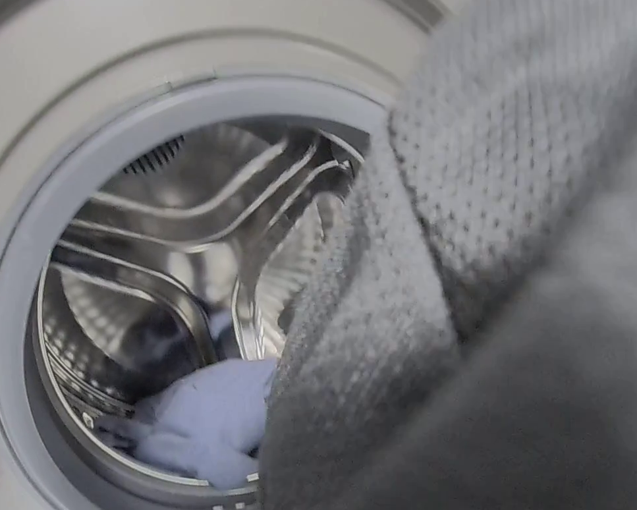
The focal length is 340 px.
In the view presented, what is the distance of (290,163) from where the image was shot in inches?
18.52

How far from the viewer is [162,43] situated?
0.128 metres

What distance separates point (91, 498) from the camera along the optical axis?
14.5 centimetres

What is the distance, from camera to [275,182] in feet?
1.512

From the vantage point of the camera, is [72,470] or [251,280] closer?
[72,470]

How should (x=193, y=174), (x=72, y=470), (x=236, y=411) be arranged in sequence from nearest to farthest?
(x=72, y=470) < (x=236, y=411) < (x=193, y=174)

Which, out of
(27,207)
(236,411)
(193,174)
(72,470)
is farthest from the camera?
(193,174)

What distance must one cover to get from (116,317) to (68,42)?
387 mm

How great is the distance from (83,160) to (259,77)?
0.080m

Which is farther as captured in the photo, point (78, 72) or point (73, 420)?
point (73, 420)

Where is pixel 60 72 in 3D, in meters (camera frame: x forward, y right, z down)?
(0.111, -0.101, -0.076)

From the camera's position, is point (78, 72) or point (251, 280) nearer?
point (78, 72)

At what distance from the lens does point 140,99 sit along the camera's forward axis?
124 mm

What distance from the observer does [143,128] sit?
125 millimetres

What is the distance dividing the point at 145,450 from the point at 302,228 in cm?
35.1

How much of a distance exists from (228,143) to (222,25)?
0.300 meters

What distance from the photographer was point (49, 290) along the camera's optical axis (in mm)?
365

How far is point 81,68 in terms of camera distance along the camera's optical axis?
0.115 m

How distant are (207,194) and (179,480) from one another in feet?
1.040

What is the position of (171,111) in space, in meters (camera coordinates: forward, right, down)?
(0.129, -0.058, -0.059)

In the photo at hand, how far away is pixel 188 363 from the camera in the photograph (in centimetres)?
46.6

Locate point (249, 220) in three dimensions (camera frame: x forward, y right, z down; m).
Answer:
(0.448, -0.089, -0.046)

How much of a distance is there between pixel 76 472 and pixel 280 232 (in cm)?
37.0
